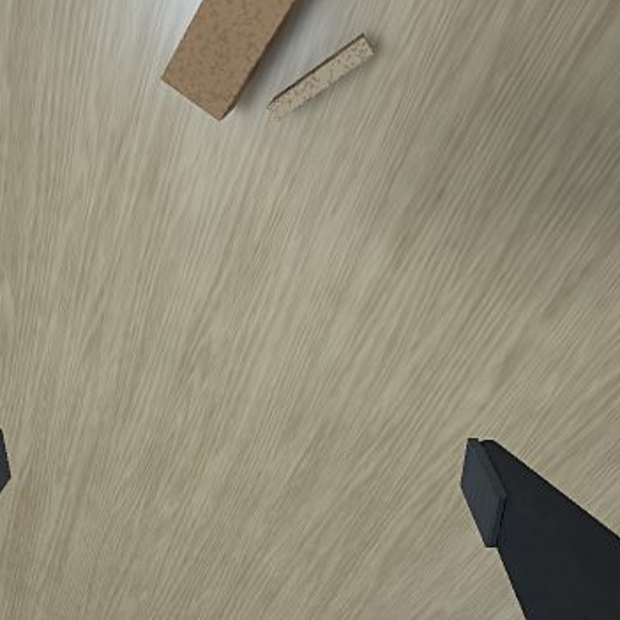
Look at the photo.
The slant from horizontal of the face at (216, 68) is 0 degrees.
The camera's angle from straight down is 30 degrees.
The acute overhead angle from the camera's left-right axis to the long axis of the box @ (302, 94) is 34 degrees.
